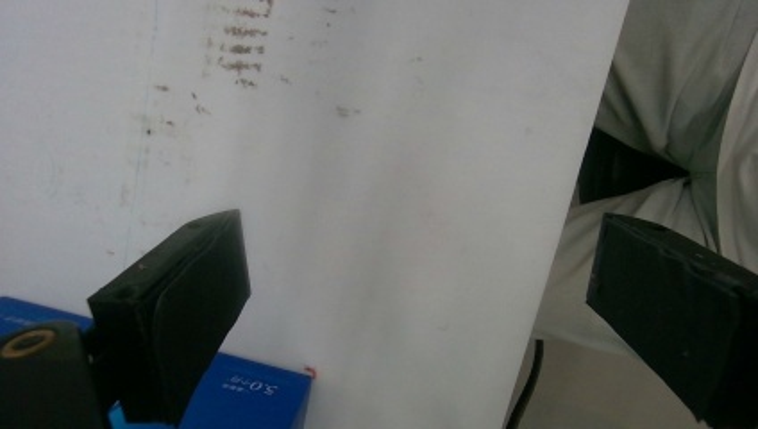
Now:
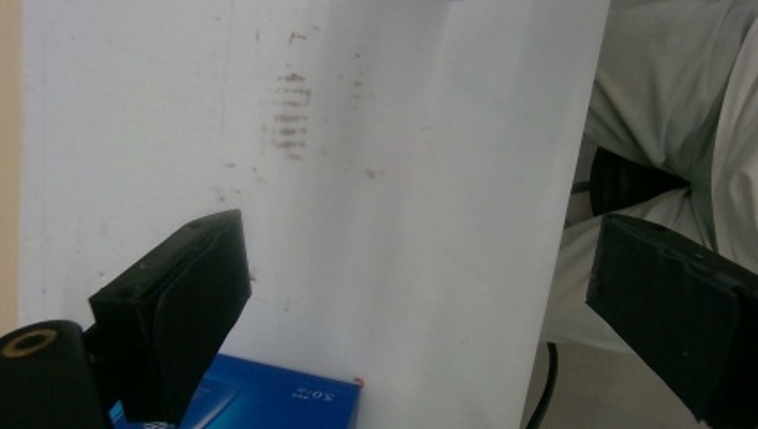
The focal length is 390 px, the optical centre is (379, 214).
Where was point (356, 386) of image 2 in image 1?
[307, 378]
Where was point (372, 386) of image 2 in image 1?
[326, 378]
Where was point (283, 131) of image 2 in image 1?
[234, 48]
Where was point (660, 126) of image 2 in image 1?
[667, 103]
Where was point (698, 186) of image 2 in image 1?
[699, 175]
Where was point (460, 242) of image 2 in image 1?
[447, 205]
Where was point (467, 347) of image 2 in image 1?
[446, 335]
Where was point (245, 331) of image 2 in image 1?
hidden
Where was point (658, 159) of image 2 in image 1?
[660, 143]
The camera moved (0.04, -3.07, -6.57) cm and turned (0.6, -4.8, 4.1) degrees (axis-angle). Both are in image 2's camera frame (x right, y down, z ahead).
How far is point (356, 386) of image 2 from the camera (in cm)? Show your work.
Same point in image 1: (307, 378)
Lens distortion: small
Corrected for the turn = (307, 378) rotated by (-0.6, 4.8, -4.1) degrees = (352, 385)
Parallax in x = 352 - 356 = -4 px, too small to triangulate
Depth by eye ~ 35.0 cm
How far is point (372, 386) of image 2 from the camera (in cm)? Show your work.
Same point in image 1: (326, 378)
Lens distortion: small
Corrected for the turn = (326, 378) rotated by (-0.6, 4.8, -4.1) degrees = (371, 384)
Parallax in y = 384 - 386 = -2 px, too small to triangulate
Depth by eye ~ 35.1 cm
